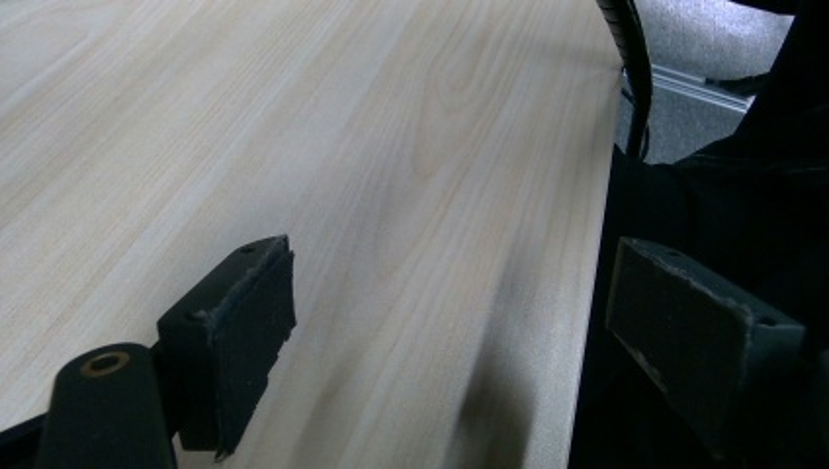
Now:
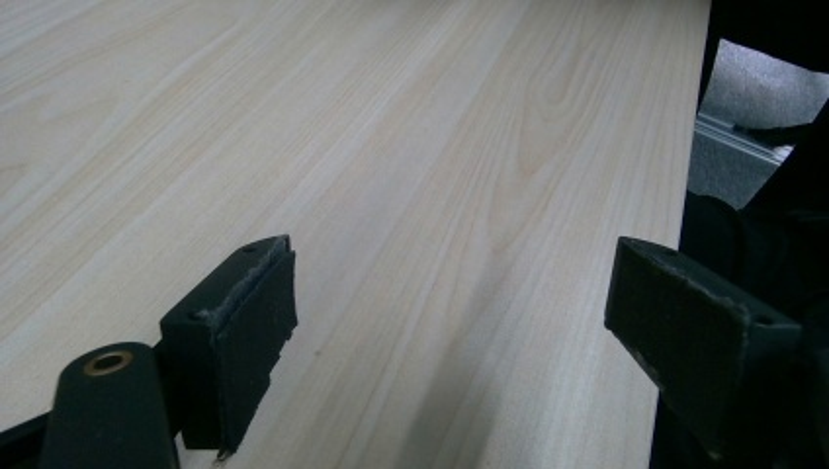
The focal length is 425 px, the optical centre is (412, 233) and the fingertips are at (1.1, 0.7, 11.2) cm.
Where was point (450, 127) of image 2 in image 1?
[335, 133]
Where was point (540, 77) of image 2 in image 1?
[442, 63]
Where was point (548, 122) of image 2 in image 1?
[450, 114]
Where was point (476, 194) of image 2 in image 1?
[362, 209]
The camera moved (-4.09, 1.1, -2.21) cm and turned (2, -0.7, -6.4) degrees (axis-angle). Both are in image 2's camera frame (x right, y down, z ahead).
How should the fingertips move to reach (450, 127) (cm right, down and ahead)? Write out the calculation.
Same point in image 1: (335, 133)
Lens distortion: small
Without the rotation = (335, 133) rotated by (-2, 0.7, 6.4) degrees = (352, 141)
Disparity in x = 352 - 450 = -98 px
Pixels from centre = 352 - 412 = -60 px
Depth = (focal length · move right - pixels from centre · move ahead) / disparity = (425 · (-4.09) - (-60) · (-2.21)) / (-98) = (-1738.25 - 132.6) / (-98) = -1870.85 / (-98) = 19.1 cm
Right of the camera = (x - centre x) · depth / focal length = (450 - 412) · 19.1 / 425 = 1.7 cm
Down from the camera = (y - centre y) · depth / focal length = (127 - 233) · 19.1 / 425 = -4.8 cm
Offset = (right, down, depth) - fingertips = (1.7, -4.8, 19.1) - (1.1, 0.7, 11.2) = (0.6, -5.5, 7.9) cm
Would the fingertips close on that exact spot? no
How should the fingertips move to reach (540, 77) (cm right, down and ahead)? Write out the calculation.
Same point in image 1: (442, 63)
Lens distortion: small
Without the rotation = (442, 63) rotated by (-2, 0.7, 6.4) degrees = (465, 84)
Disparity in x = 465 - 540 = -75 px
Pixels from centre = 465 - 412 = 53 px
Depth = (focal length · move right - pixels from centre · move ahead) / disparity = (425 · (-4.09) - 53 · (-2.21)) / (-75) = (-1738.25 - (-117.13)) / (-75) = -1621.12 / (-75) = 21.6 cm
Right of the camera = (x - centre x) · depth / focal length = (540 - 412) · 21.6 / 425 = 6.5 cm
Down from the camera = (y - centre y) · depth / focal length = (77 - 233) · 21.6 / 425 = -7.9 cm
Offset = (right, down, depth) - fingertips = (6.5, -7.9, 21.6) - (1.1, 0.7, 11.2) = (5.4, -8.6, 10.4) cm
Would the fingertips close on that exact spot? no
